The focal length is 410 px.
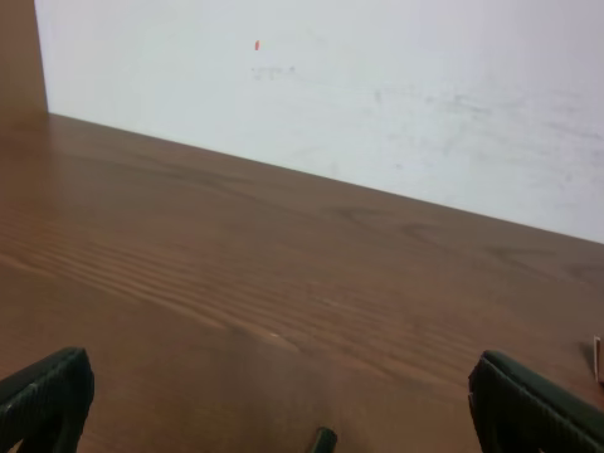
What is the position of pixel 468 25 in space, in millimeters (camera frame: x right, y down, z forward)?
(200, -242, 502)

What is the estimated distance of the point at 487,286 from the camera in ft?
1.485

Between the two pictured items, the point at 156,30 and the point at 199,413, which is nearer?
the point at 199,413

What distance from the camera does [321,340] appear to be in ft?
1.119

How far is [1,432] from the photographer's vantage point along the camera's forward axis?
66 mm

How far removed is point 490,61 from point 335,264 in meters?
0.322

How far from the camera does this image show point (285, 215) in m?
0.513

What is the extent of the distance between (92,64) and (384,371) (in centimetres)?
63.0

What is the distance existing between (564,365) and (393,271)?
170 mm

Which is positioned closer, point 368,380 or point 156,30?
point 368,380

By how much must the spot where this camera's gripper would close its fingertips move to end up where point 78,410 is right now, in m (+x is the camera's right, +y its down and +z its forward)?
(-0.046, 0.010, -0.002)

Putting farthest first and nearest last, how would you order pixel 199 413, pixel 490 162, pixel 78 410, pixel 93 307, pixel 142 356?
pixel 490 162, pixel 93 307, pixel 142 356, pixel 199 413, pixel 78 410

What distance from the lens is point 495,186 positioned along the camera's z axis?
582mm

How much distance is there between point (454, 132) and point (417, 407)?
38.5cm

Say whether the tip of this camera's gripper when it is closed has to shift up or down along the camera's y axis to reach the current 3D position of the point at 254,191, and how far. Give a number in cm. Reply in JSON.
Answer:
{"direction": "up", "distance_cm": 8.1}

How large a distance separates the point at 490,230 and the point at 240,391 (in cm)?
42.5

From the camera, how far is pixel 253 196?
0.540 metres

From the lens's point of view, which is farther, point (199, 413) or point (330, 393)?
point (330, 393)

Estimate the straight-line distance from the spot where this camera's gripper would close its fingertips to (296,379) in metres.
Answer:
0.222

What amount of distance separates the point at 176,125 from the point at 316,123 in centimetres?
22.9

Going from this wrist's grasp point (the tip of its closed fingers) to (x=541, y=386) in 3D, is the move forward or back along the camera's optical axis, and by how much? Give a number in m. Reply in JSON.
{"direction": "back", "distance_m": 0.017}

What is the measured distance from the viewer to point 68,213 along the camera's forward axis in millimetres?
437

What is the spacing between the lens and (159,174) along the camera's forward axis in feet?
1.818

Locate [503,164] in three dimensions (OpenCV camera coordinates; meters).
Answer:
(0.272, -0.084, 0.566)

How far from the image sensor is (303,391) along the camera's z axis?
0.968 ft

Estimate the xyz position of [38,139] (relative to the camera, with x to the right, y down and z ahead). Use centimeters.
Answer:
(-39.9, -13.2, 59.2)

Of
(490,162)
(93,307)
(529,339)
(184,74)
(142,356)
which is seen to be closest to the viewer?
(142,356)
